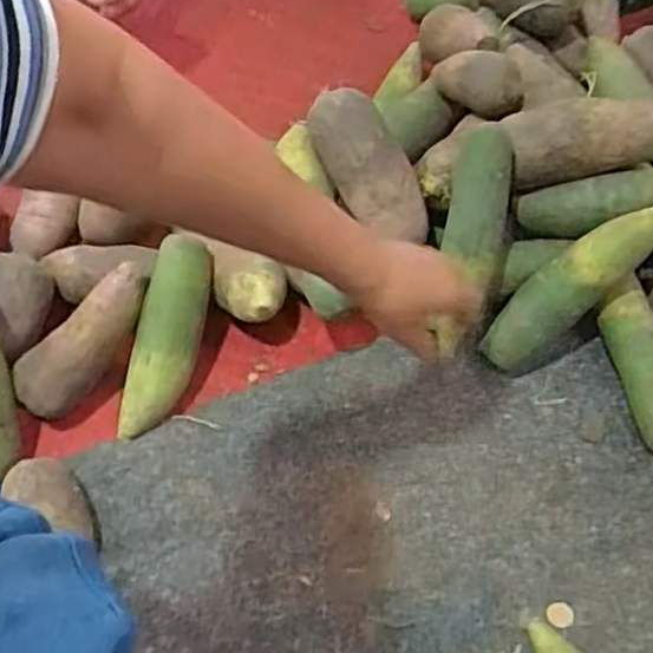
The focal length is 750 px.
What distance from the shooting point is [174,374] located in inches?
27.24

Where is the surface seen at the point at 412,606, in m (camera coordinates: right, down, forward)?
(0.070, 0.227, 0.596)

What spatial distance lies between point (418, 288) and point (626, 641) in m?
0.328

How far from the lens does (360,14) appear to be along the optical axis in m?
1.031

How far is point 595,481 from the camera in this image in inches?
25.16

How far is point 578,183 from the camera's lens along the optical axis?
69.2cm

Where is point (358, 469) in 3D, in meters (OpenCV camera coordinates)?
(0.029, 0.128, 0.669)

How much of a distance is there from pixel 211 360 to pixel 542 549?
14.18 inches

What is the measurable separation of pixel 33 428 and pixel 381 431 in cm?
32.8

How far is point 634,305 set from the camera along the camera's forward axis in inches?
26.09

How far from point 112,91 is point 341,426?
0.427 m

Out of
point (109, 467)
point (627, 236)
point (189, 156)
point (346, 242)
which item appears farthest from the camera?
point (109, 467)

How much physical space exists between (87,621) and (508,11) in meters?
0.835

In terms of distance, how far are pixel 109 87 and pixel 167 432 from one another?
1.395 feet

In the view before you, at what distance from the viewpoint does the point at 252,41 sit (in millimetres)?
1085

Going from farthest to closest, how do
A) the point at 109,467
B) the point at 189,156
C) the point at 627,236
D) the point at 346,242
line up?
the point at 109,467
the point at 627,236
the point at 346,242
the point at 189,156

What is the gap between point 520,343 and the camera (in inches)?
26.73

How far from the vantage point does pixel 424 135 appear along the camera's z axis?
783 millimetres

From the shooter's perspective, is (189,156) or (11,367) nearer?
(189,156)

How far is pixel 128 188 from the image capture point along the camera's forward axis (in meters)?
0.358

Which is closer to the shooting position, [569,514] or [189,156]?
[189,156]

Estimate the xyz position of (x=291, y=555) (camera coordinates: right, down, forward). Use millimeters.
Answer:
(-30, 194, 630)

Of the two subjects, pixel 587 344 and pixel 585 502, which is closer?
pixel 585 502
